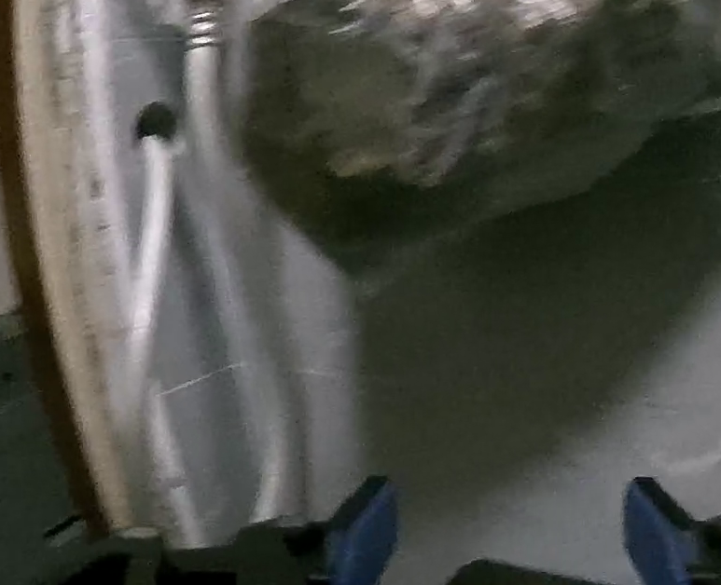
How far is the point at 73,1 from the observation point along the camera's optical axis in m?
0.51

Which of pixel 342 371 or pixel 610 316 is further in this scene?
pixel 342 371

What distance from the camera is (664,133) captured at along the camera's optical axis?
0.34 m

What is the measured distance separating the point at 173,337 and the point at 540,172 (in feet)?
1.32

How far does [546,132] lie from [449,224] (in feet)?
0.22

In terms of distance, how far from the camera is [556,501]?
0.45 meters

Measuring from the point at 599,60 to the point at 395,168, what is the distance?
9.6 centimetres

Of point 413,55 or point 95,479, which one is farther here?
point 95,479

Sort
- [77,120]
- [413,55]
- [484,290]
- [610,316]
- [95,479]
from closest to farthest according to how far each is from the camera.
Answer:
[413,55]
[610,316]
[484,290]
[77,120]
[95,479]

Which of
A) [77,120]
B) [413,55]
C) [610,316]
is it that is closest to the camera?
[413,55]

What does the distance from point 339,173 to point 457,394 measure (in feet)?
0.77

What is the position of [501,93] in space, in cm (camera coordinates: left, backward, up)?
(-5.3, -26.0, 7.9)

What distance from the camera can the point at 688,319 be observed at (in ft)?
1.18

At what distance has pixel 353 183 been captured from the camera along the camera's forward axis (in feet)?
0.99

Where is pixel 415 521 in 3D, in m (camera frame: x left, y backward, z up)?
(-0.041, -0.544, -0.187)

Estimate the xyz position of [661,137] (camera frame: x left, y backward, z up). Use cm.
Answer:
(-16.1, -34.4, 8.7)

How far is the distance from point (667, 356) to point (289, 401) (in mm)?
317

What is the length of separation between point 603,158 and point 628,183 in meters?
0.08

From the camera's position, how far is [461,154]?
27.8 cm

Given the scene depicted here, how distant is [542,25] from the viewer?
23.9cm

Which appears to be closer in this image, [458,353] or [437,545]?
[458,353]

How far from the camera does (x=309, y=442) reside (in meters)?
0.60

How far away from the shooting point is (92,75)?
53.0cm
